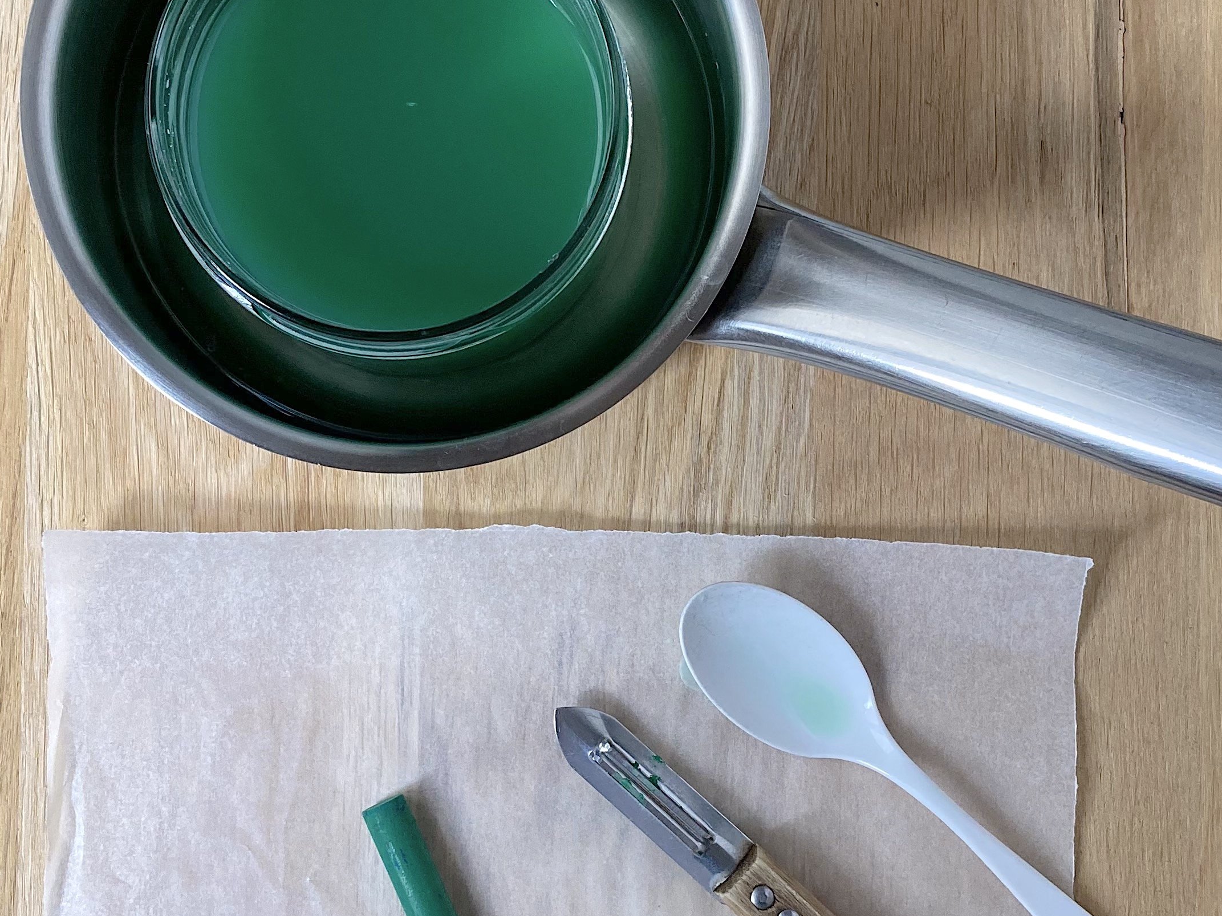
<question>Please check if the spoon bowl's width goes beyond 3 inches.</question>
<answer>No</answer>
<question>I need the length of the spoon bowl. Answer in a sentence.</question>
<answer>The estimate for the length of the spoon bowl is 2.4 inches.</answer>
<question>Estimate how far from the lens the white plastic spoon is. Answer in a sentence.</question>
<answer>The picture puts the white plastic spoon at a depth of 20.7 inches.</answer>
